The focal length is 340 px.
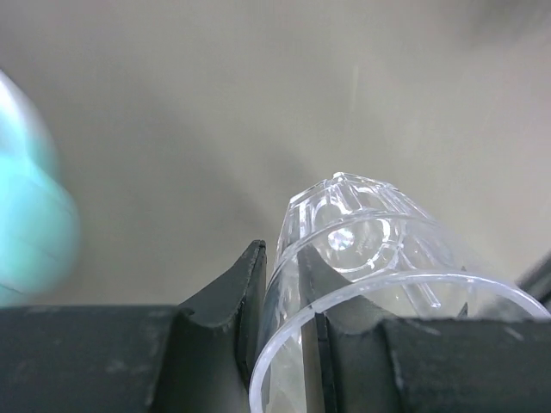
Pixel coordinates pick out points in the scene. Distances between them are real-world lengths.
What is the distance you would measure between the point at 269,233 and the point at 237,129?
7.9 cm

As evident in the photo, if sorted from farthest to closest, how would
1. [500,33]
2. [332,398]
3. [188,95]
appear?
[500,33], [188,95], [332,398]

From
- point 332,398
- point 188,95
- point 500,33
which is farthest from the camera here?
point 500,33

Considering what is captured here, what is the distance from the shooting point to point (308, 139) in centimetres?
24.9

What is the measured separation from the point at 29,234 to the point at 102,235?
6.0 centimetres

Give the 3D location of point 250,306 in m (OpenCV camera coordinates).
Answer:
(-0.008, 0.026, 0.087)

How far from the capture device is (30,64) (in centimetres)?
20.8

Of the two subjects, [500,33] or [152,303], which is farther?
[500,33]

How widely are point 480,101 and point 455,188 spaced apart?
73mm

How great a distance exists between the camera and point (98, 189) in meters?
0.225

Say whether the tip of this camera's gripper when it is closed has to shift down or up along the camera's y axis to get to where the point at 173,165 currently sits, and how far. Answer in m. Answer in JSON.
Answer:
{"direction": "up", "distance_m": 0.048}

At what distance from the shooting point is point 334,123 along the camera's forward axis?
0.824ft

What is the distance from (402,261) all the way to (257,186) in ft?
0.422

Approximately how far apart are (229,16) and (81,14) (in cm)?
9.3

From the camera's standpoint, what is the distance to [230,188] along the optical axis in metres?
0.242

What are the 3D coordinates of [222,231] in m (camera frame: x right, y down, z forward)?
(-0.042, 0.018, 0.245)

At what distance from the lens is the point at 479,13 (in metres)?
0.263

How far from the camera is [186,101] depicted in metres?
0.229

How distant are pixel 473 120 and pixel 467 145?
0.021 m

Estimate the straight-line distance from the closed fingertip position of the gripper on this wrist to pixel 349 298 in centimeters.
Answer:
6.8

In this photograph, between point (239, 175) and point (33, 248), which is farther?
point (239, 175)

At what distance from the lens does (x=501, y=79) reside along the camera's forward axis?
274 millimetres

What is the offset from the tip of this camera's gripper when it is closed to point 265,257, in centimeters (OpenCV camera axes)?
(-0.7, 0.1, -1.4)

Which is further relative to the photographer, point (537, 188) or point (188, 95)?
point (537, 188)

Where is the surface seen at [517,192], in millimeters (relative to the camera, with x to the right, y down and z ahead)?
(208, -13, 291)

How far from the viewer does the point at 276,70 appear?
0.780ft

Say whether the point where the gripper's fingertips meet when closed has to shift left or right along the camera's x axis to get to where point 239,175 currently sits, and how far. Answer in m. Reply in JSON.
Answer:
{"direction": "left", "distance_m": 0.030}
